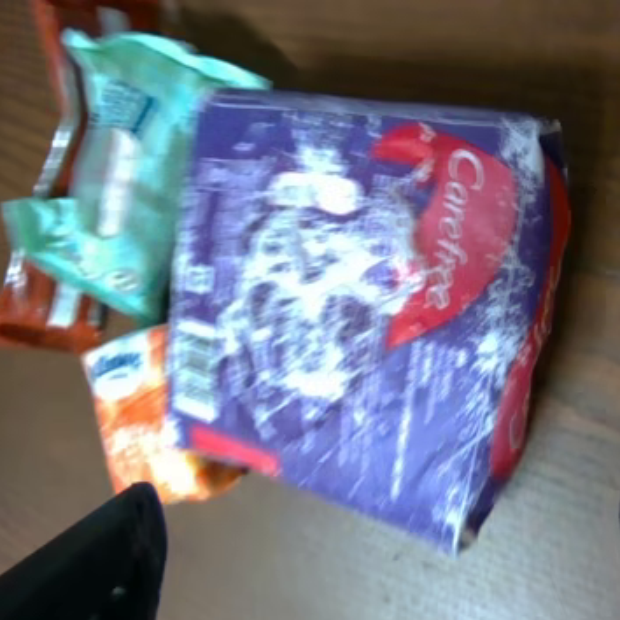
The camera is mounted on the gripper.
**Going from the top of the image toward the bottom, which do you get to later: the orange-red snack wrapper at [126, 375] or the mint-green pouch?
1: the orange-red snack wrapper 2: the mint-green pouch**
1

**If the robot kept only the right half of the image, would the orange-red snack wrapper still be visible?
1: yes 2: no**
2

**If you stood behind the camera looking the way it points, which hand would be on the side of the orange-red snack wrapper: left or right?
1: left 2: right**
1

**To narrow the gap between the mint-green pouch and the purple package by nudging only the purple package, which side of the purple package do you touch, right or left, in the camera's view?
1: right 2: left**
1

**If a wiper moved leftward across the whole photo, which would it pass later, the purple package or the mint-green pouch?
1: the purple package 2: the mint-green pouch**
2

